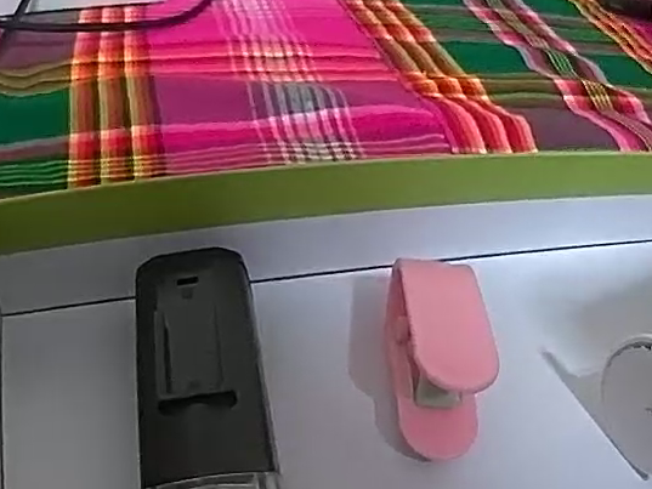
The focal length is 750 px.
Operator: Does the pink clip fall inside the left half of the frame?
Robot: No.
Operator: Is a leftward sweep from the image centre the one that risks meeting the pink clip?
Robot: No.
